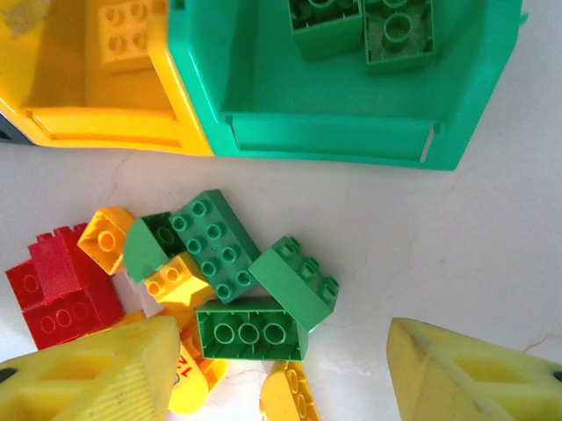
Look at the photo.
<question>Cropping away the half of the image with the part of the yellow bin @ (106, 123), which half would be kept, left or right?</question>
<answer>Right.</answer>
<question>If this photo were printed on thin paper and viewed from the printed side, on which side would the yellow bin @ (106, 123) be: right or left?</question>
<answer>Left.</answer>
